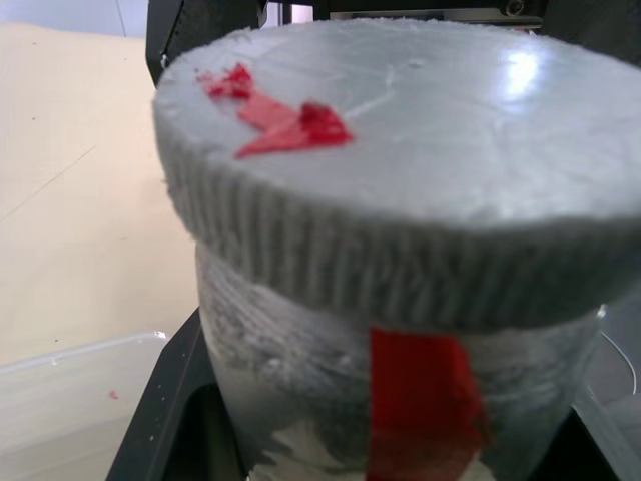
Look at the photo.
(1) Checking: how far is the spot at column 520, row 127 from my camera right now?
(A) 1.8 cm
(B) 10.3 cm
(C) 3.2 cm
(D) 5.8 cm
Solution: (D)
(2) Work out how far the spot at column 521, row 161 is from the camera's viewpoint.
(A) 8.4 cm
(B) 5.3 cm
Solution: (B)
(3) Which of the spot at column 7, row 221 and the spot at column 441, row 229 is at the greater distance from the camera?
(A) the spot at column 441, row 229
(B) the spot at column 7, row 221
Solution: (B)
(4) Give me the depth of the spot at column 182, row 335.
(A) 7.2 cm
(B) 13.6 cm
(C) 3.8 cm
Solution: (A)
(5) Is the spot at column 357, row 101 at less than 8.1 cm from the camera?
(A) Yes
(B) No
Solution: (A)
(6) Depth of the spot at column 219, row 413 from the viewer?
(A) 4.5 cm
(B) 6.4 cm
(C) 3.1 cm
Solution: (B)
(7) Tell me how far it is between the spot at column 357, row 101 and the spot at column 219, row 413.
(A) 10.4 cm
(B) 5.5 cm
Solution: (B)
